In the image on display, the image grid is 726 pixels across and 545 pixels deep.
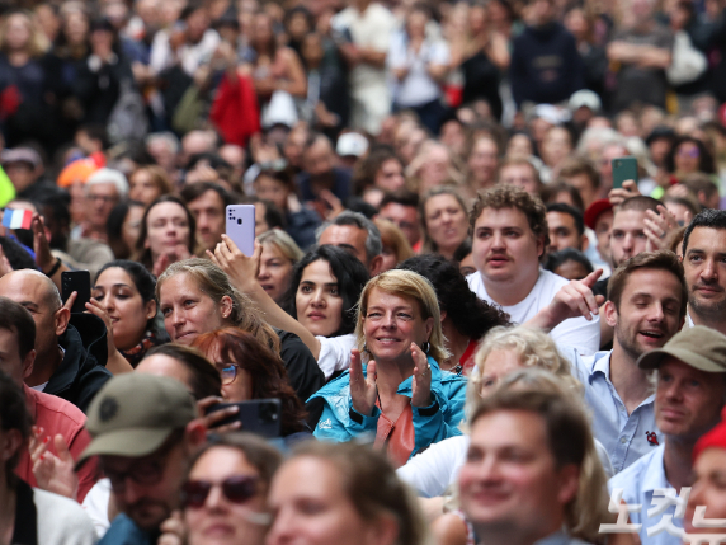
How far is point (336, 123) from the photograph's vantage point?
29044 mm

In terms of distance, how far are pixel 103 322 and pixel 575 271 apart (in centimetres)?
435

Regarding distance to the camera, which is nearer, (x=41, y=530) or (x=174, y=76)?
(x=41, y=530)

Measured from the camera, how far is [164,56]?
2903 cm

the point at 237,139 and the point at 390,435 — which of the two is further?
the point at 237,139

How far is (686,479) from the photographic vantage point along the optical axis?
26.7ft

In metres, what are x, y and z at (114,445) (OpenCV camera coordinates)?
(-0.79, 0.55, 7.18)

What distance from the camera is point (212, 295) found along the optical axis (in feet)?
39.2

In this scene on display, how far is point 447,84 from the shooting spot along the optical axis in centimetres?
2941

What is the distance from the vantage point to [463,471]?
6366mm

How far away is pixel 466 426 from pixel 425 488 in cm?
65

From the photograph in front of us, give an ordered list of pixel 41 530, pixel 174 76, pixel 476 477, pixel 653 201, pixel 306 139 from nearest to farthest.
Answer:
pixel 476 477, pixel 41 530, pixel 653 201, pixel 306 139, pixel 174 76

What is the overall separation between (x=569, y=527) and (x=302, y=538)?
112cm

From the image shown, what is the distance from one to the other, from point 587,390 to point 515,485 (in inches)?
161

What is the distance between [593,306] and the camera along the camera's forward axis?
11385 mm

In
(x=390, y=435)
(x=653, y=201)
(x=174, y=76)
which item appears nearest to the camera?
(x=390, y=435)

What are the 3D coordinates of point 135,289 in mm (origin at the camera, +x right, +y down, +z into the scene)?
(-1332, 96, 13123)

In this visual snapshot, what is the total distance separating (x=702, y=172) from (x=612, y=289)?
977 cm

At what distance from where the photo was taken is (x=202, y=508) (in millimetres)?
6493

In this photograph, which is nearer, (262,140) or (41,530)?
(41,530)

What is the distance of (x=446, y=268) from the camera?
12879 mm

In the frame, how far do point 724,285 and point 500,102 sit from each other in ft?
61.3

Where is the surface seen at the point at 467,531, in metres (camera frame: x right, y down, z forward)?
(0.35, 0.87, 7.57)
